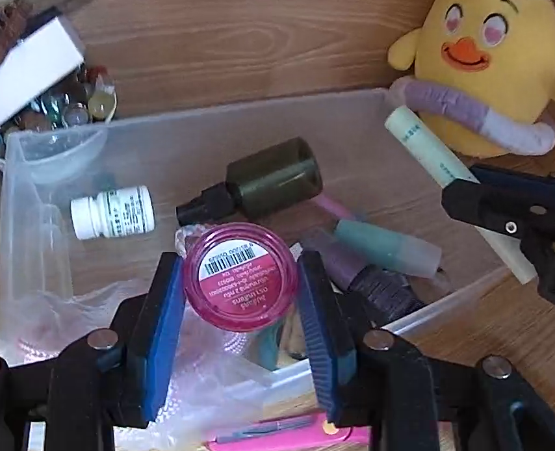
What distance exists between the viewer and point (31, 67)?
192mm

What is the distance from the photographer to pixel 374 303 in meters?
0.218

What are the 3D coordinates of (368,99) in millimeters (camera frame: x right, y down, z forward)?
(67, -89, 274)

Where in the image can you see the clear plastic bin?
(373, 104)

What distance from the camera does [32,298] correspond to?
0.383ft

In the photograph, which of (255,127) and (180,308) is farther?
(255,127)

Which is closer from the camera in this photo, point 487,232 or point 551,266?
point 551,266

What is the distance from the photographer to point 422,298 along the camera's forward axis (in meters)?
0.247

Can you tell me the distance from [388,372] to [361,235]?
0.184 metres

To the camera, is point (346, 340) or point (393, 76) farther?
point (393, 76)

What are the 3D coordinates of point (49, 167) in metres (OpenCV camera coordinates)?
(-0.139, -0.032, 0.213)

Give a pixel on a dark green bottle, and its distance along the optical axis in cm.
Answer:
(275, 176), 24.7 cm

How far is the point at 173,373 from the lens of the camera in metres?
0.113

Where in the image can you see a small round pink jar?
(241,277)

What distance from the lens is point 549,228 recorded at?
12.3cm

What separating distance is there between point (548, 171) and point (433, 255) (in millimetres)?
249

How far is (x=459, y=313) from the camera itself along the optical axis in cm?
25.4

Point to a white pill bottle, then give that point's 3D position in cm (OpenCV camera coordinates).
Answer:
(113,210), at (-9.7, -0.7, 22.3)

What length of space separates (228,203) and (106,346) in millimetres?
177

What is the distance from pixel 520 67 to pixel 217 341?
310 mm

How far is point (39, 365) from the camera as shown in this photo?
75 mm
